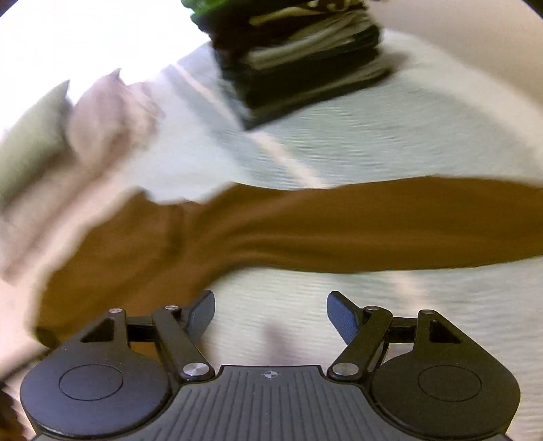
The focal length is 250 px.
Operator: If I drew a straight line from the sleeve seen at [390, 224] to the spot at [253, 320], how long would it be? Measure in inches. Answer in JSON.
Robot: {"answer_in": 7.1}
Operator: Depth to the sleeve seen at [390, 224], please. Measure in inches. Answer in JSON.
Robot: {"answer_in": 10.1}
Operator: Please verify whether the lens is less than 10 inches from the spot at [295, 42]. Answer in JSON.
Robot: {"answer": false}
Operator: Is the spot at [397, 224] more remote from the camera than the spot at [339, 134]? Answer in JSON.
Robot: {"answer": false}
